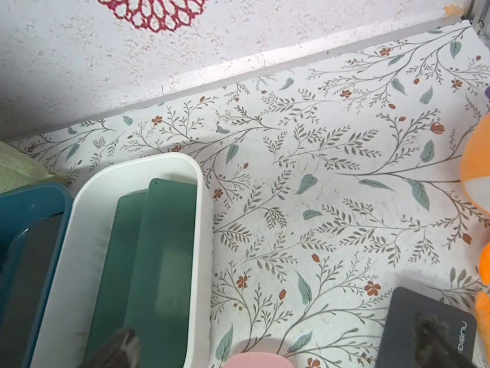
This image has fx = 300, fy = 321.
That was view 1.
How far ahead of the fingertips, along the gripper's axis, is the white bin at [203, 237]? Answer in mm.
Roughly 189 mm
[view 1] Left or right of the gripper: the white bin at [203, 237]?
Left
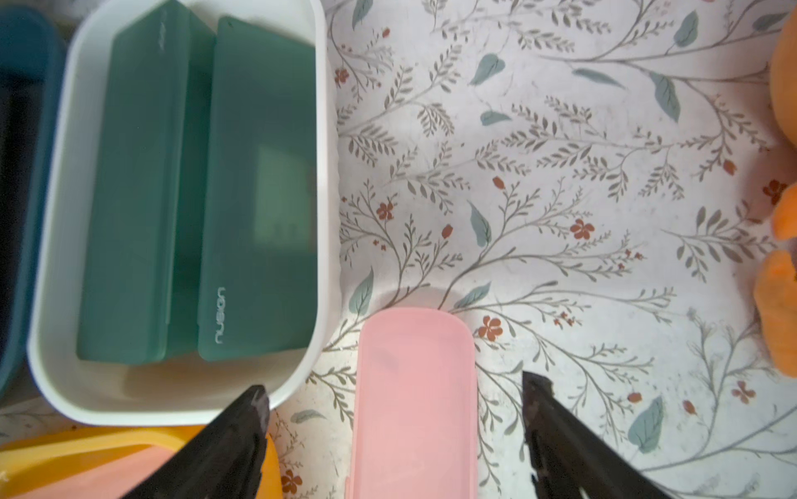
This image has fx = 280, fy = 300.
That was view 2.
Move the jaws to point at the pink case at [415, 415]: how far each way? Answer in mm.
Right 12 mm, down 88 mm
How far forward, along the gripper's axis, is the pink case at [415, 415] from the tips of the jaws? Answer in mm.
Roughly 55 mm
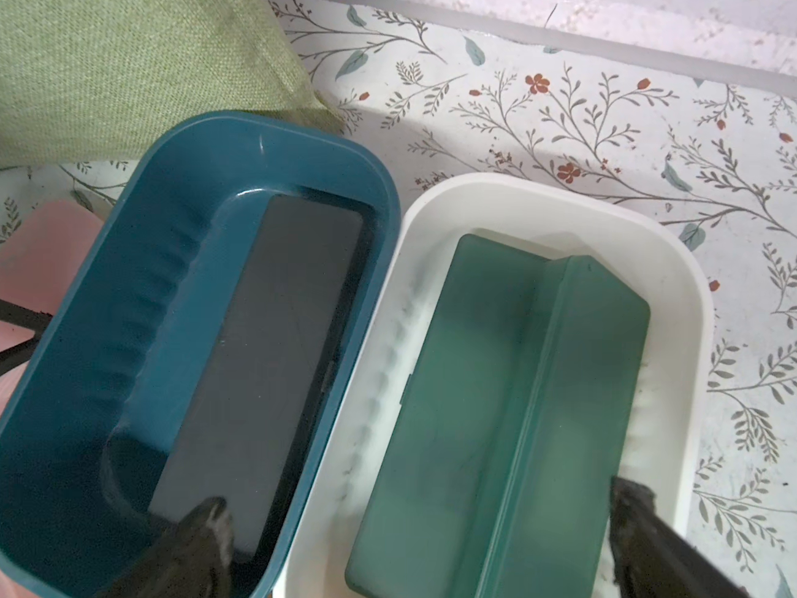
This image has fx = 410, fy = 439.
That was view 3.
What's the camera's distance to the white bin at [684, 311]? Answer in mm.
Roughly 214 mm
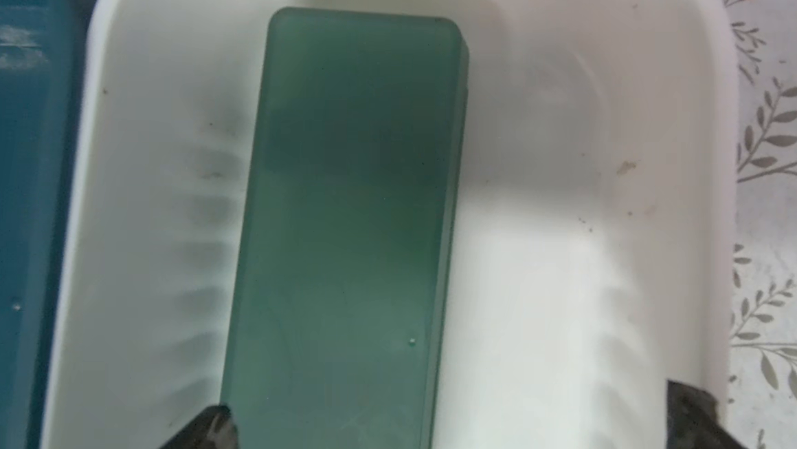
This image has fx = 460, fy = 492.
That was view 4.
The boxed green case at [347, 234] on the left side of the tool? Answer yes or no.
Yes
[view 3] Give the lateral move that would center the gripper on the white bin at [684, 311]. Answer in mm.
Right 136 mm
